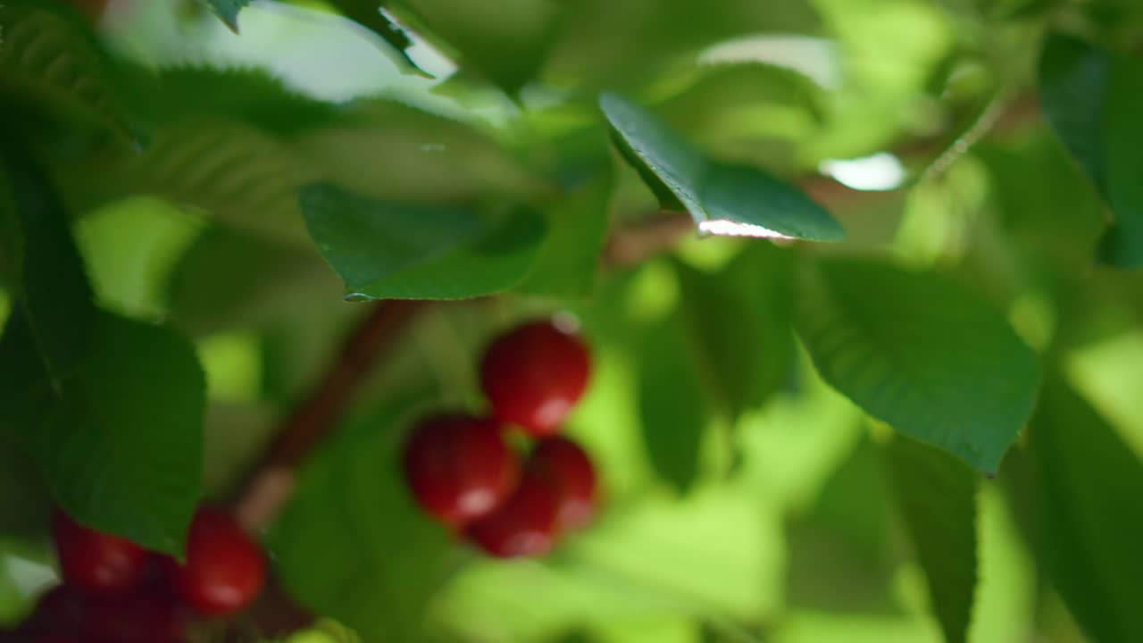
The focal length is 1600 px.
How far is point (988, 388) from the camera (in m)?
0.241
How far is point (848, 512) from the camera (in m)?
0.393
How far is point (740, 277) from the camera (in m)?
0.310
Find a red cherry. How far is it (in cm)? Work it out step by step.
Position in the image: (460, 467)
Opposite edges: (407, 442), (511, 492)
Span in pixels = sqrt((511 - 407)^2 + (492 - 442)^2) = 115 px
Actual span ≈ 2.4 cm
Distance = focal length * actual span / span in pixels = 1600 * 2.4 / 115 = 33.4 cm
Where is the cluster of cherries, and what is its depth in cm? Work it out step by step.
Position in the image: (488, 460)
Opposite edges: (477, 545), (554, 325)
Span in pixels = sqrt((554 - 477)^2 + (545 - 325)^2) = 233 px
Actual span ≈ 4.9 cm
Distance = focal length * actual span / span in pixels = 1600 * 4.9 / 233 = 33.6 cm
